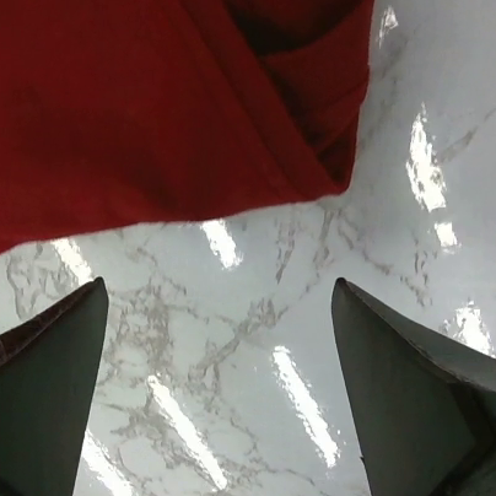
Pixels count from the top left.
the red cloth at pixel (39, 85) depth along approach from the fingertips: 5.2cm.
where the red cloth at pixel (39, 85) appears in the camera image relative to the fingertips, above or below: Above.
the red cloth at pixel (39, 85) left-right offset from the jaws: Left: 5.7cm.
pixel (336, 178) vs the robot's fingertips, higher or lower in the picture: Higher.
